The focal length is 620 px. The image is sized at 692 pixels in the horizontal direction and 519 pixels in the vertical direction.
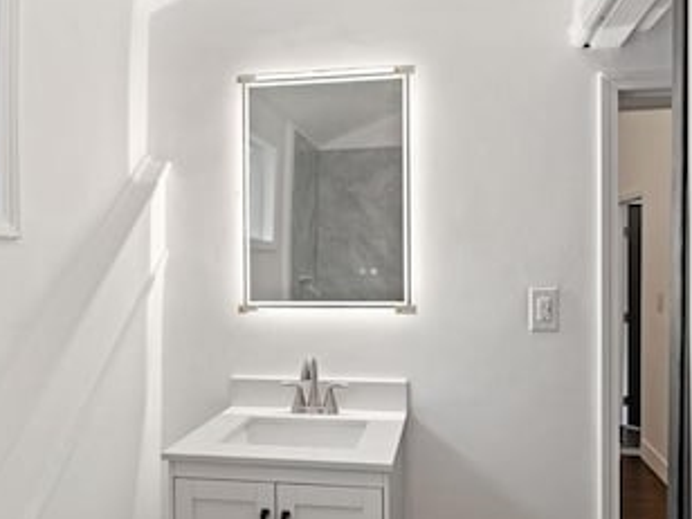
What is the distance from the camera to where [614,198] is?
6.55 ft

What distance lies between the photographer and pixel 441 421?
2113 millimetres

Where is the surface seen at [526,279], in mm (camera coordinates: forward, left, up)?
(2062, -611, -67)

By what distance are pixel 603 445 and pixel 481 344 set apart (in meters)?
0.50

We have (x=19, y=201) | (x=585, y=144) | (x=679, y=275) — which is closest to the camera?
(x=679, y=275)

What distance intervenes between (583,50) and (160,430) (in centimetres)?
199

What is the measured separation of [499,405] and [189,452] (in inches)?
39.9

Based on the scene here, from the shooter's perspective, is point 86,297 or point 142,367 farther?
point 142,367

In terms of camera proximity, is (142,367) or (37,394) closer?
(37,394)

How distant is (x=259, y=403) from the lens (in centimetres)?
222

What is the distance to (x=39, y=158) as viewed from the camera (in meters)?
1.68

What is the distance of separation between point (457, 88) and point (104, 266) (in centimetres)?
130

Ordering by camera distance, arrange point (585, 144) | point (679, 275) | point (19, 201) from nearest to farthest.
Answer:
1. point (679, 275)
2. point (19, 201)
3. point (585, 144)

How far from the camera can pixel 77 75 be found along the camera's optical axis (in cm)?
187

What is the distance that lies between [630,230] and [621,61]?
0.80 meters

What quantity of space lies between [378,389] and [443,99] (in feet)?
3.36

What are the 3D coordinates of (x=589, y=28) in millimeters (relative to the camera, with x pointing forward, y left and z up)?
(1846, -740, 700)

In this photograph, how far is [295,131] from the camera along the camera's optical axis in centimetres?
223

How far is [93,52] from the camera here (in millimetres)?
1959

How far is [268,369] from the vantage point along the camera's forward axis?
224cm

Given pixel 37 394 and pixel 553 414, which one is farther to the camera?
pixel 553 414

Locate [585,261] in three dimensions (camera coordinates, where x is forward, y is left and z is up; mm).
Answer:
(2021, -794, -7)

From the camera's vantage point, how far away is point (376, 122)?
2.17 metres
